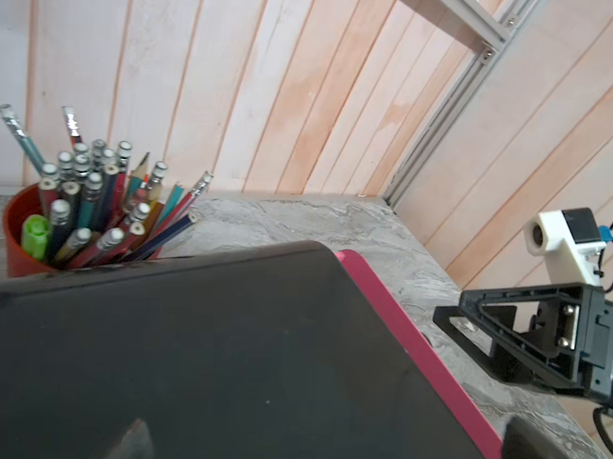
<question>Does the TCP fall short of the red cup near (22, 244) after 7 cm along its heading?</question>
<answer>Yes.</answer>
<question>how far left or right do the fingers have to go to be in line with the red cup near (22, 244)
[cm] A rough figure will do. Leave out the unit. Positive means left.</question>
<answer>+18</answer>
